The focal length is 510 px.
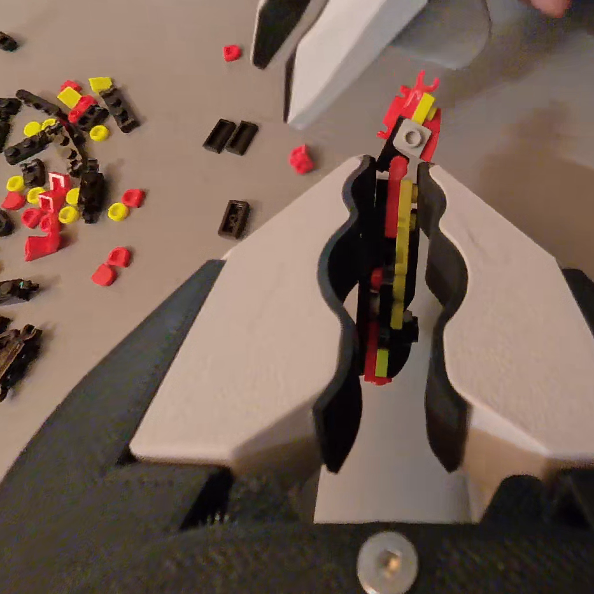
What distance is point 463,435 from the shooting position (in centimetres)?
7.1

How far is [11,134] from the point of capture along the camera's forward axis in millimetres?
270

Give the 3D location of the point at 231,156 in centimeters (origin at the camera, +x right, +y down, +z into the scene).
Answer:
(-2.7, -6.4, 23.1)

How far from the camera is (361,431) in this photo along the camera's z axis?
0.183m

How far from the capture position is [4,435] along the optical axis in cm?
22.3

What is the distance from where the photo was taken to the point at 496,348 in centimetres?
7.6

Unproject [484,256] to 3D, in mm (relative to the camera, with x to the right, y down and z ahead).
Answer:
(36, -8, 92)

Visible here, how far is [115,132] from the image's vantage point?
25.3 cm

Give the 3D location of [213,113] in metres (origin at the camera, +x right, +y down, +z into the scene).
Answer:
(-0.037, -0.087, 0.241)

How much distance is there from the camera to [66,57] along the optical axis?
27.7 cm

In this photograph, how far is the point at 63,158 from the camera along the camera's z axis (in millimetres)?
249

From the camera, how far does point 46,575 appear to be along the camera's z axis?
64 mm
